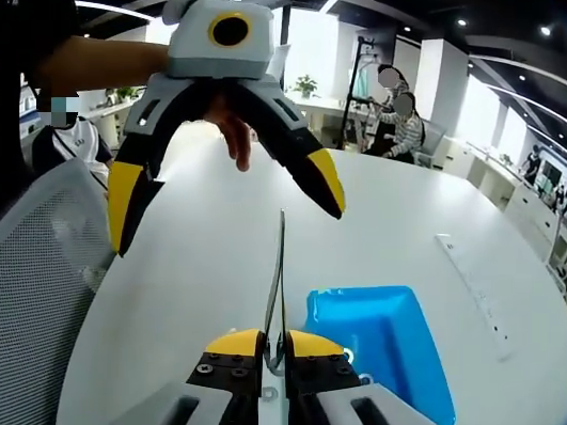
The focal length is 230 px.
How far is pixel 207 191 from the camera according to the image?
1.412ft

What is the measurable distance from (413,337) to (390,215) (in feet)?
0.977

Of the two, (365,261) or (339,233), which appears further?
(339,233)

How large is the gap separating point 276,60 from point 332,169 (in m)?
0.784

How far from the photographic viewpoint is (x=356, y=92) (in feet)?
5.370

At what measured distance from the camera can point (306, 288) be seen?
265mm

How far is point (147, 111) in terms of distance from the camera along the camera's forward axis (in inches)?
4.45

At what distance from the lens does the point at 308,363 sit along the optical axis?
2.83 inches

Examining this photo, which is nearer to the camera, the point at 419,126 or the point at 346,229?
the point at 346,229

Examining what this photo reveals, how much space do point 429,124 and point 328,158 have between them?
244.4 centimetres

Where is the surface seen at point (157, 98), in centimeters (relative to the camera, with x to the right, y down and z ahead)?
(-8.1, -7.7, 11.8)

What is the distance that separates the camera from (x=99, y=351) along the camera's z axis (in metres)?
0.145

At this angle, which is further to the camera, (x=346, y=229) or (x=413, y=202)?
(x=413, y=202)

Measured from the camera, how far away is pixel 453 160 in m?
2.589

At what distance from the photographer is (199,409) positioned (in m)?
0.040

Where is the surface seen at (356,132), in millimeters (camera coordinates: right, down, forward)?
(773, -857, 2227)

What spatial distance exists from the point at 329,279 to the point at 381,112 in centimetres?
220.0
